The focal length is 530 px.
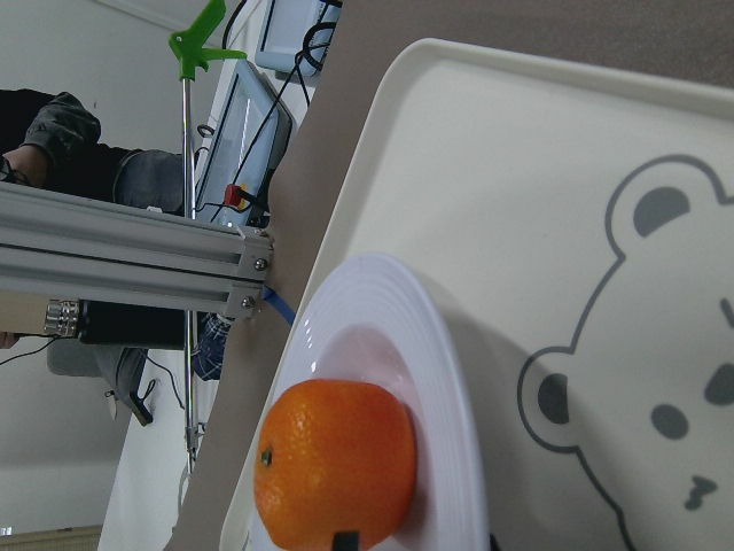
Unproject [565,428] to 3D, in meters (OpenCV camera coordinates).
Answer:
(0.067, 0.052, 0.179)

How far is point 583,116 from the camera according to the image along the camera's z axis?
190 millimetres

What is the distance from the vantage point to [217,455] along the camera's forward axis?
1.467 ft

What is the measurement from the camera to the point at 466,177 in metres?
0.237

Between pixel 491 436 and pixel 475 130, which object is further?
pixel 475 130

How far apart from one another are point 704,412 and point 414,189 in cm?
16.3

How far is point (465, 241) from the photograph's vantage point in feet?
0.762

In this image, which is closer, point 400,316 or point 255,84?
point 400,316

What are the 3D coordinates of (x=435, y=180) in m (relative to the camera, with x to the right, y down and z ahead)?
(0.032, -0.045, 0.256)

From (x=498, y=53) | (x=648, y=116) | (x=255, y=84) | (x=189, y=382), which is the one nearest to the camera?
(x=648, y=116)

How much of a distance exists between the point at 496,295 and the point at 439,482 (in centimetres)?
8.1

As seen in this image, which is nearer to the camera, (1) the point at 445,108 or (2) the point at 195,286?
(1) the point at 445,108

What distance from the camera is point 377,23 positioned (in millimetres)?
323

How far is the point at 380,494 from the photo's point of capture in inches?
6.84

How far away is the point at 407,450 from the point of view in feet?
0.597

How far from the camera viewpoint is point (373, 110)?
290 millimetres

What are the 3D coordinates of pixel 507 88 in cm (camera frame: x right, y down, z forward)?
(5.9, -7.8, 22.4)

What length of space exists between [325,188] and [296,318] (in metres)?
0.087

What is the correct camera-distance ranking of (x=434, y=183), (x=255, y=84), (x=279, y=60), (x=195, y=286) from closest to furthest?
(x=434, y=183), (x=195, y=286), (x=279, y=60), (x=255, y=84)

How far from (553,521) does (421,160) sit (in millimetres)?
170

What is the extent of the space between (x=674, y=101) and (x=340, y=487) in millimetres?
157

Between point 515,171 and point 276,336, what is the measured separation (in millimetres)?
224

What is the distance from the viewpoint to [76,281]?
0.349m
